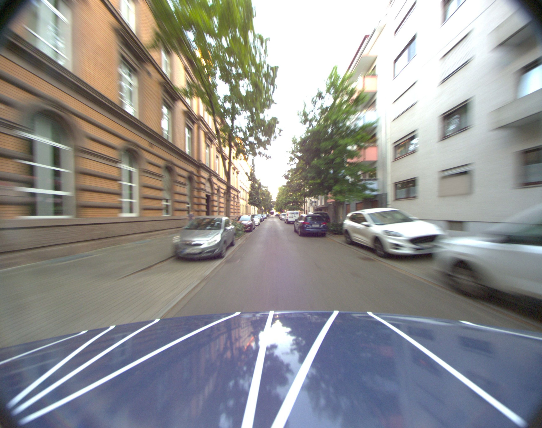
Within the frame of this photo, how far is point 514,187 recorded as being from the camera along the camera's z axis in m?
6.53

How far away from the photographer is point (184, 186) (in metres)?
14.3

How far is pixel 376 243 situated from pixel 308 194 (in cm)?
917

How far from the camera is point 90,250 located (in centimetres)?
682

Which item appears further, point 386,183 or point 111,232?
point 386,183

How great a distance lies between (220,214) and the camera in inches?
948

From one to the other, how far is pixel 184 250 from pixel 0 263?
13.4 ft

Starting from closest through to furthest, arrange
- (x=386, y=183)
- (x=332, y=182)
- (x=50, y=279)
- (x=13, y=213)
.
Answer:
(x=50, y=279), (x=13, y=213), (x=332, y=182), (x=386, y=183)

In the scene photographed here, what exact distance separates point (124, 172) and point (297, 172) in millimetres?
10742

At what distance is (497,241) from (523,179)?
6424 millimetres

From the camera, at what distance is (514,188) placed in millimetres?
6556

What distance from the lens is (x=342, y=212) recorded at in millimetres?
23903

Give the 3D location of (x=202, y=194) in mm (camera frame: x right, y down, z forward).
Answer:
(-6268, -1973, 17054)

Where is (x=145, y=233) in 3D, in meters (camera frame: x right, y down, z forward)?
(-6.52, 0.88, 9.78)

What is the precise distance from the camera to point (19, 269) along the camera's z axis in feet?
16.1

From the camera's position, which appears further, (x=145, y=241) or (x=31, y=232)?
(x=145, y=241)

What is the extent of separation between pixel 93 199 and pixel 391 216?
38.4 ft

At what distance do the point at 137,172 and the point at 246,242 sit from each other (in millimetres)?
6655

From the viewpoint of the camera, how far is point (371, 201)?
1619cm

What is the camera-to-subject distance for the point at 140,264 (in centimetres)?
605

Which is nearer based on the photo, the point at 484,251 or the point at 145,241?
the point at 484,251

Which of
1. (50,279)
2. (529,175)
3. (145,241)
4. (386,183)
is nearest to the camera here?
(50,279)

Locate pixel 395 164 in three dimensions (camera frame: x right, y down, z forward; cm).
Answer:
(834, -348, 1290)
